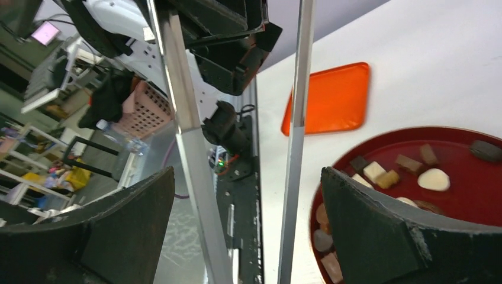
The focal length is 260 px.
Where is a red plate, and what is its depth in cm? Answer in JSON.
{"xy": [469, 202], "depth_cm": 32.9}
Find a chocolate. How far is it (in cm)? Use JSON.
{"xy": [427, 155], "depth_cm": 37.1}
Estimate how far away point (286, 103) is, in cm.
65.5
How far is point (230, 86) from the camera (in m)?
0.30
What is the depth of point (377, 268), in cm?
8.4
